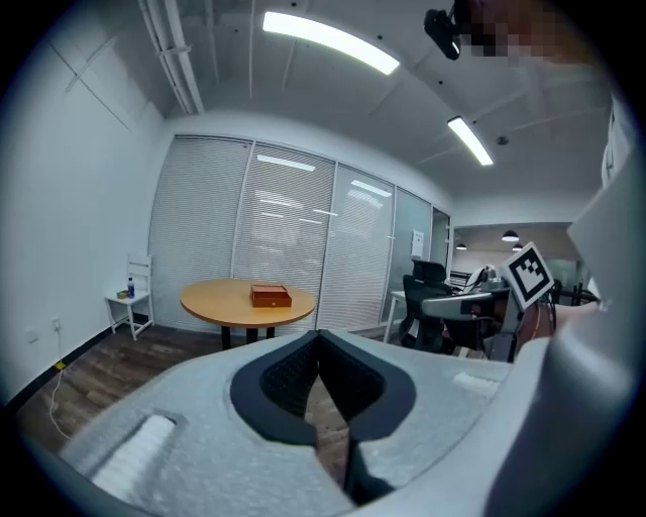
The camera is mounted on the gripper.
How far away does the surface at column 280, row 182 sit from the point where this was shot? around 169.8cm
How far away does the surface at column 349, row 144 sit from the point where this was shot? around 197.7cm
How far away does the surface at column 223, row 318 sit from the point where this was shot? around 64.5cm
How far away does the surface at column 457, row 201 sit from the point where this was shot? around 296.7cm
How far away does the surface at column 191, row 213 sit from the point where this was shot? around 136.9cm
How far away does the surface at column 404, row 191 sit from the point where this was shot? around 239.2cm
